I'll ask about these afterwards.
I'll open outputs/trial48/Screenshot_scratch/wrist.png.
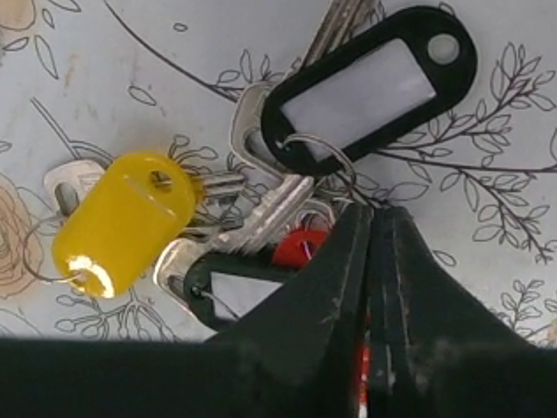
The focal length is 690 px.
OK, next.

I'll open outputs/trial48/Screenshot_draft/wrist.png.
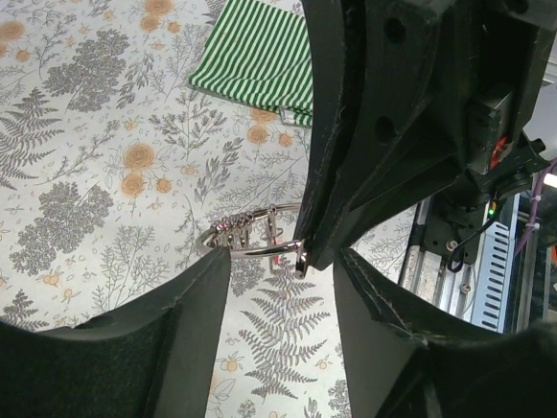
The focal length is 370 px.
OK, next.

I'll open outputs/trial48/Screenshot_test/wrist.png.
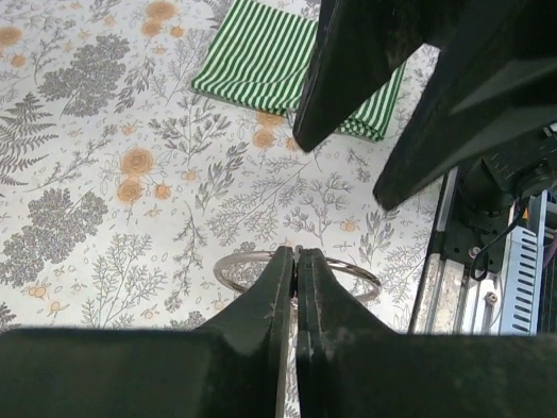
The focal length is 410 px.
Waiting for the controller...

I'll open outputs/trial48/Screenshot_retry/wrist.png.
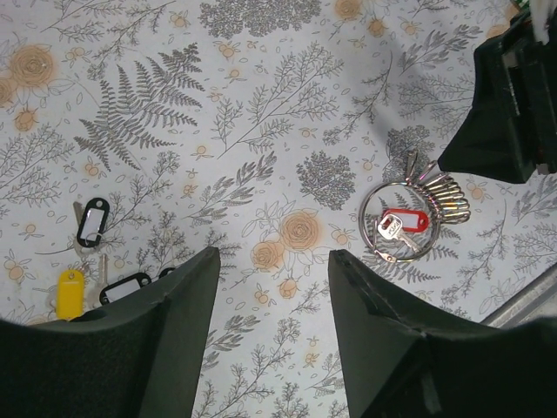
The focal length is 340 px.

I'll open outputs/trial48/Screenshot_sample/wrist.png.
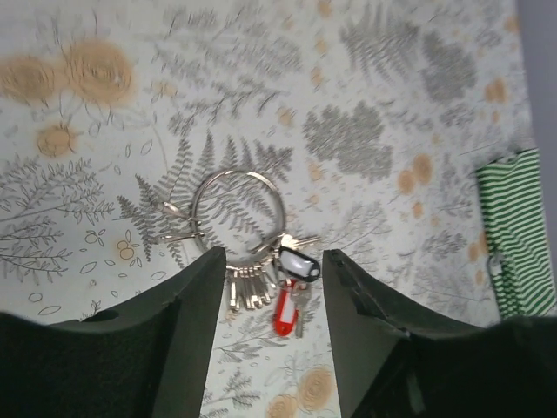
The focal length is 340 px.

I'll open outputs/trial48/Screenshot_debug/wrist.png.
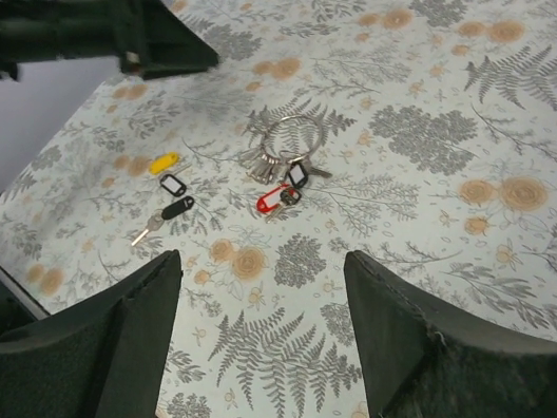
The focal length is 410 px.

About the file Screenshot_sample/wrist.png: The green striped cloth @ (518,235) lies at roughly 54.8 cm from the camera.
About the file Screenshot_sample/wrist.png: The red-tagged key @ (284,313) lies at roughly 29.4 cm from the camera.
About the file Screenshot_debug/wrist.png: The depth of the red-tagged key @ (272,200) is 49.4 cm.
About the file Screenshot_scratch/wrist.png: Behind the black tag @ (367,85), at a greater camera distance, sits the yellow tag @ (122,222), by 3.4 cm.
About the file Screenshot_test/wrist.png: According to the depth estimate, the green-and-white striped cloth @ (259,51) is 59.0 cm from the camera.
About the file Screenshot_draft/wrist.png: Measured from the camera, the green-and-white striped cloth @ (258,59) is 54.9 cm away.
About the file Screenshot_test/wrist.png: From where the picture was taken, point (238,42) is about 59.4 cm away.
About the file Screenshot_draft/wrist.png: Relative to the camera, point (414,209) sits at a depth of 48.7 cm.
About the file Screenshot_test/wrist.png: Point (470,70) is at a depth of 11.6 cm.
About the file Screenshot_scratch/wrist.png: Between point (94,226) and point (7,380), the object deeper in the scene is point (94,226).
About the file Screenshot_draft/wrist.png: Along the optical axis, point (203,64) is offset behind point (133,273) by 10.1 cm.
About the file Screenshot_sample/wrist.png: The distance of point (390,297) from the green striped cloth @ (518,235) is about 58.3 cm.
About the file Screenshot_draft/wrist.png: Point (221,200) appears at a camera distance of 47.6 cm.
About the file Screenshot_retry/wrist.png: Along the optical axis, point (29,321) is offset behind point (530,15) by 10.1 cm.
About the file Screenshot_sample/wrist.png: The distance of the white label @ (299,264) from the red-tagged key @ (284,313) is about 4.5 cm.
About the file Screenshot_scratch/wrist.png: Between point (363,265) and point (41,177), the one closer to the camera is point (363,265).
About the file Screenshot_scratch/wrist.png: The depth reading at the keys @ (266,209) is 16.0 cm.
